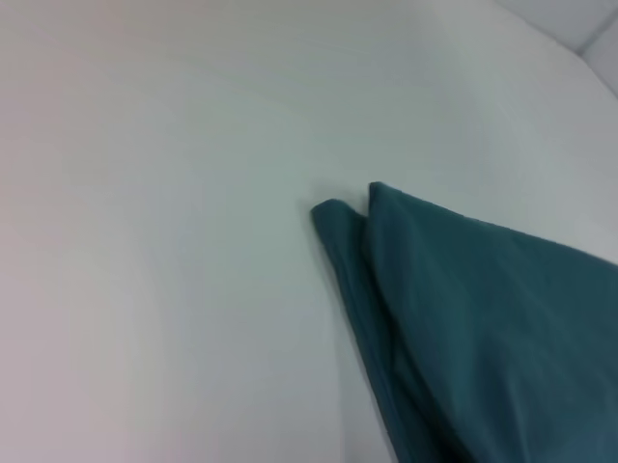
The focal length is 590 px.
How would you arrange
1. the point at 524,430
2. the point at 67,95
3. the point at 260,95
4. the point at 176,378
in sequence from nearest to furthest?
the point at 176,378 < the point at 524,430 < the point at 67,95 < the point at 260,95

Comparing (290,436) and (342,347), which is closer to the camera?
(290,436)

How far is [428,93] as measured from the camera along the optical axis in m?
0.574

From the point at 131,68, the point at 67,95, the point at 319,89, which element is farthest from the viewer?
the point at 319,89

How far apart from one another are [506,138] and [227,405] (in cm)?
48.5

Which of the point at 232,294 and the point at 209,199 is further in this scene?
the point at 209,199

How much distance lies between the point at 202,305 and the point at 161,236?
38mm

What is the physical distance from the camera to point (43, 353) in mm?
199

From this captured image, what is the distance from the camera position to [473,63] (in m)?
0.733

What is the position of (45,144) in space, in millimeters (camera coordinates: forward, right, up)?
(263, -114, 40)

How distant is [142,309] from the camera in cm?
23.1

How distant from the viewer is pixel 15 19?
30.9 centimetres

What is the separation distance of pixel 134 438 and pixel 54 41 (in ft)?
0.723

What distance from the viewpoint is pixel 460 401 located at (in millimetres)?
252

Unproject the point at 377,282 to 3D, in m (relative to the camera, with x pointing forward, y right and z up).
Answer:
(0.310, 0.039, -0.025)

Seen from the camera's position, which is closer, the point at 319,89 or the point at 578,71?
the point at 319,89

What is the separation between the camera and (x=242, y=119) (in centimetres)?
36.3

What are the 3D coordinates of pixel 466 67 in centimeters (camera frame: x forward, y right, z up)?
(70.4, 19.5, 20.1)

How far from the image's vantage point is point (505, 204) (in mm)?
499

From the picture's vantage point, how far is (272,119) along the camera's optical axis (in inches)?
15.05

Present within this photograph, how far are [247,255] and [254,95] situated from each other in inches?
5.82

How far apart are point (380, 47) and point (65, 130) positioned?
15.26 inches

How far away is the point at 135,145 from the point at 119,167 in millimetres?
21
